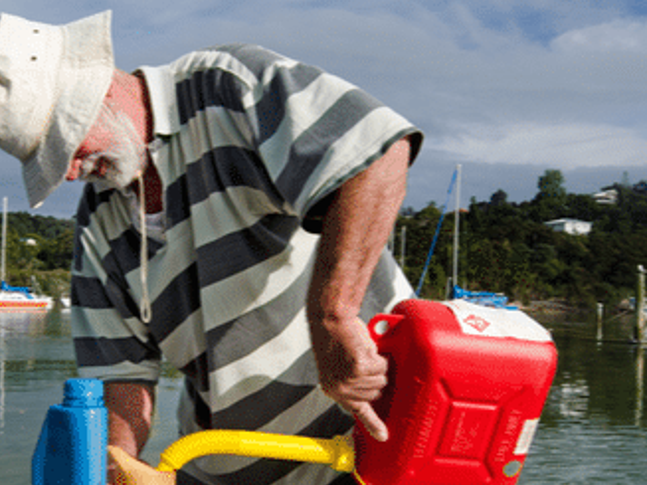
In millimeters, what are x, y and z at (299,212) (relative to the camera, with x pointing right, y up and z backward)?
(-43, 51, -1499)

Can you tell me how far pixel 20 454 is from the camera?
984cm

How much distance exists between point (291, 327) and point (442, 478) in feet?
1.45

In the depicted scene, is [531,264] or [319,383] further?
[531,264]

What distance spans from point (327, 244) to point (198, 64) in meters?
0.48

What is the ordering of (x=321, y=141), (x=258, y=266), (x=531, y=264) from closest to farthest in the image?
(x=321, y=141) < (x=258, y=266) < (x=531, y=264)

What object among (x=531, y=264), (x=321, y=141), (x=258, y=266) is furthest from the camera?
(x=531, y=264)

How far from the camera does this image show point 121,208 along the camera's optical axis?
1840mm

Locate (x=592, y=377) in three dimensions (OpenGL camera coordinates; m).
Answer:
(6.15, -3.16, -21.07)

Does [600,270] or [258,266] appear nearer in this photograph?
[258,266]

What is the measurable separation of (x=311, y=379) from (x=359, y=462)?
0.27 metres

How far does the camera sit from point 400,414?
60.2 inches

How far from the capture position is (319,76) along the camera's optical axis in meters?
1.53

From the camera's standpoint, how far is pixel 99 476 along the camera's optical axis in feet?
4.09

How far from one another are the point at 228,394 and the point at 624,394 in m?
17.1

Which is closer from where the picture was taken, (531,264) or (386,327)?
(386,327)

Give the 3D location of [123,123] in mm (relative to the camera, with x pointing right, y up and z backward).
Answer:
(-385, 231, -1636)

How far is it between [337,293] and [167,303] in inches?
20.4

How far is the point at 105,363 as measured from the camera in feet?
6.27

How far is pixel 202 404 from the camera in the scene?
1.98 m

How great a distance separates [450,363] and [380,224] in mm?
266

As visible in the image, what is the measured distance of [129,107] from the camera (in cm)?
166

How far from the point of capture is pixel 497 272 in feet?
250
